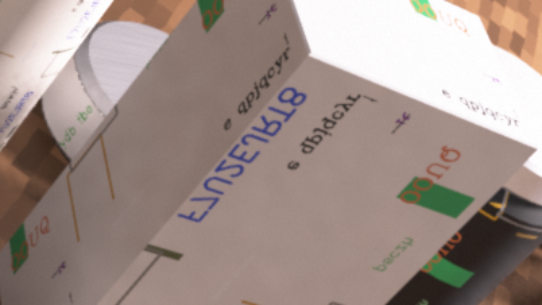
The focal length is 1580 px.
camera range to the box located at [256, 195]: 48 cm
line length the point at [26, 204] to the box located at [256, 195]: 15 cm
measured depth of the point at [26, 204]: 60 cm
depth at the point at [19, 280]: 55 cm
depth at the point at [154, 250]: 49 cm
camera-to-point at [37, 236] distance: 55 cm
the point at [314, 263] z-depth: 51 cm
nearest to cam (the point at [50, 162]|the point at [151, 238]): The point at [151, 238]
